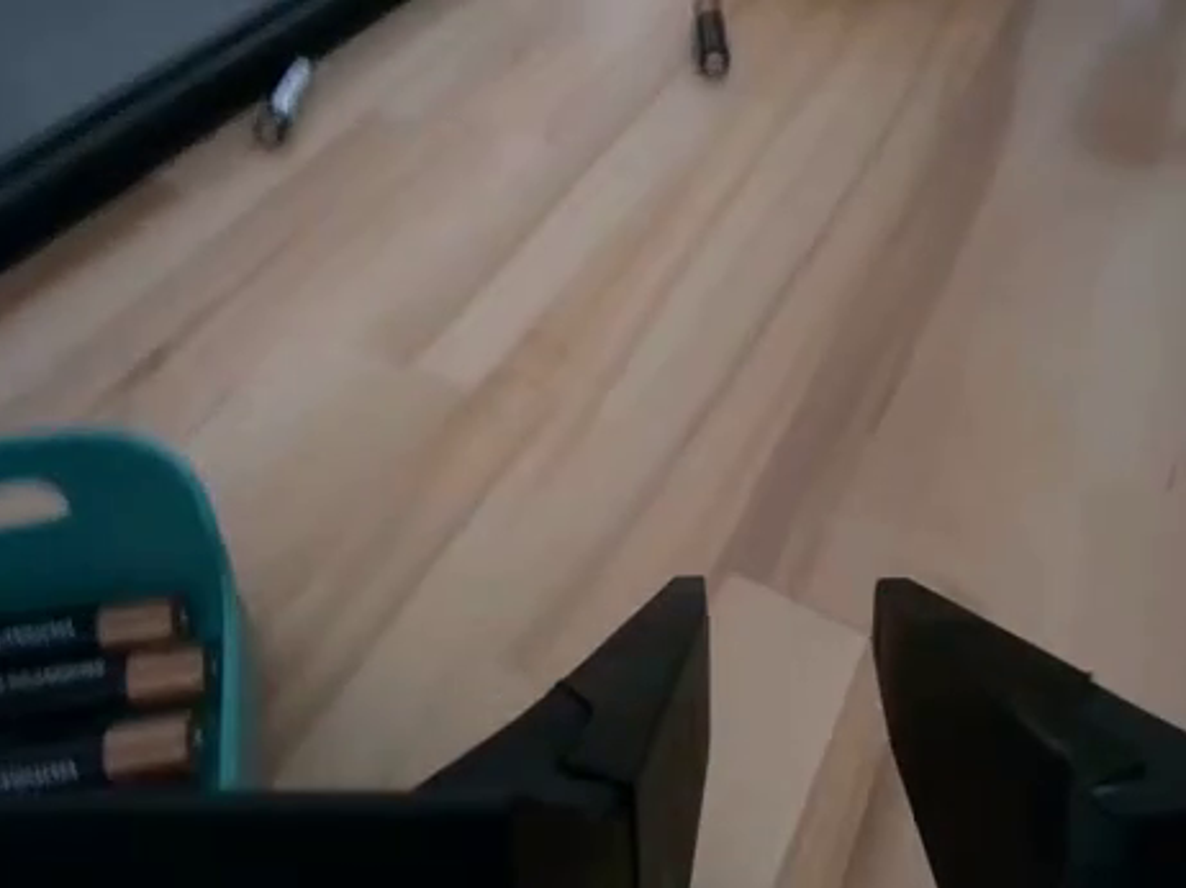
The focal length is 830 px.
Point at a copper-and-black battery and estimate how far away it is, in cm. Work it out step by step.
Position in the image: (44, 696)
Edge pixels: (80, 661), (88, 723)
Size in pixels = sqrt((88 - 80)**2 + (723 - 661)**2) = 63 px
True size ~ 1.4 cm
Distance = focal length * true size / size in pixels = 830 * 1.4 / 63 = 18.4 cm
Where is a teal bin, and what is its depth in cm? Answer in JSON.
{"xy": [129, 547], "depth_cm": 18.7}
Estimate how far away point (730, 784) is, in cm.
20.1
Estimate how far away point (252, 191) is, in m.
0.298
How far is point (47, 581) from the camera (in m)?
0.189
